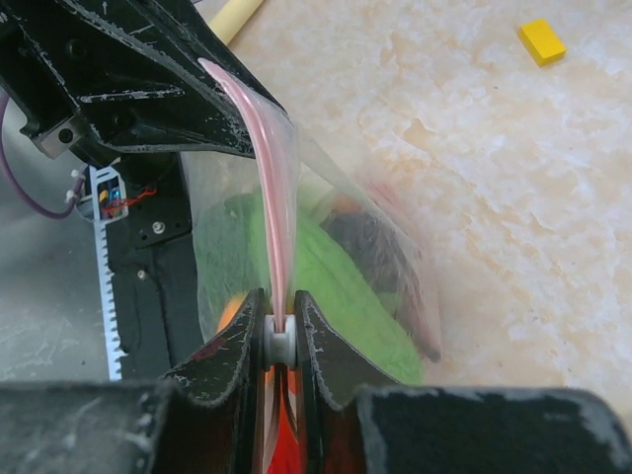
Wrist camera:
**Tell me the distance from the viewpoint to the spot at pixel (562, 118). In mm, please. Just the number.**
435

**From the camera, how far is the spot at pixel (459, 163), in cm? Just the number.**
43.6

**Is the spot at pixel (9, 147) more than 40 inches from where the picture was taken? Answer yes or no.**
no

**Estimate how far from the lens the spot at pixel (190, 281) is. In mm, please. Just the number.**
438

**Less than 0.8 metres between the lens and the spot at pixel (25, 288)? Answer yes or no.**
yes

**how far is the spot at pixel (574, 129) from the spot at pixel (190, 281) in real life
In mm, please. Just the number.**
413

